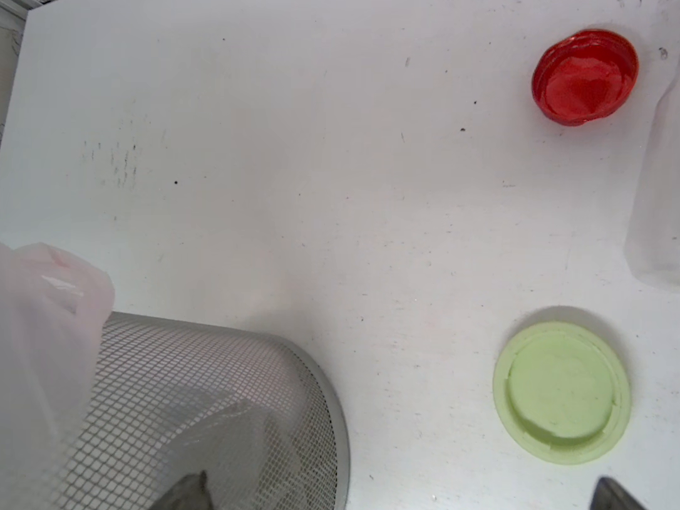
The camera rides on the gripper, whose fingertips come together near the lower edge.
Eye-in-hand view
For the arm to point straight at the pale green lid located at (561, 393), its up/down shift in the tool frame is 3.9in down.
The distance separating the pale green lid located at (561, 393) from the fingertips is 7.8in.
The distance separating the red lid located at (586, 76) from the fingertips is 11.4in.
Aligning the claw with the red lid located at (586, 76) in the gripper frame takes 5.1in right and 2.5in up.
